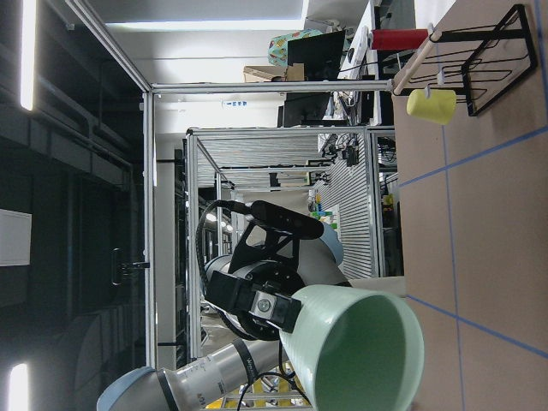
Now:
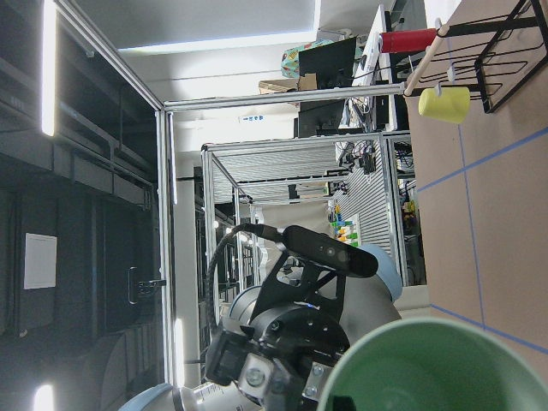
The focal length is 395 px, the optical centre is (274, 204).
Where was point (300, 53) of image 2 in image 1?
[288, 42]
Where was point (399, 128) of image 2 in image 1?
[383, 124]
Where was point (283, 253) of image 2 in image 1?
moved
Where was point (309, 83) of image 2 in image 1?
[297, 73]
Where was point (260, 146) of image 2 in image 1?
[245, 133]
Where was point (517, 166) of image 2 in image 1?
[496, 169]
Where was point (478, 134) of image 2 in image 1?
[460, 135]
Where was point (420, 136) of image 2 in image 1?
[405, 133]
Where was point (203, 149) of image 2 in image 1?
[188, 133]
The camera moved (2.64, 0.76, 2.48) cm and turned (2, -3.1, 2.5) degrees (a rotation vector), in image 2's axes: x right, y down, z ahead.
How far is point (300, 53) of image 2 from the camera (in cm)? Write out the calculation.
In image 1: (288, 42)
Lens distortion: small
Corrected for the turn = (288, 42) rotated by (-2, 3.1, -2.5) degrees = (302, 57)
Disparity in y = 57 − 53 = 4 px, too small to triangulate
Depth by eye ≈ 215.2 cm
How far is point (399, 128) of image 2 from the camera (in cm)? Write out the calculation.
In image 1: (383, 124)
Lens distortion: small
Corrected for the turn = (383, 124) rotated by (-2, 3.1, -2.5) degrees = (402, 132)
Disparity in y = 132 − 128 = 4 px, too small to triangulate
Depth by eye ≈ 205.6 cm
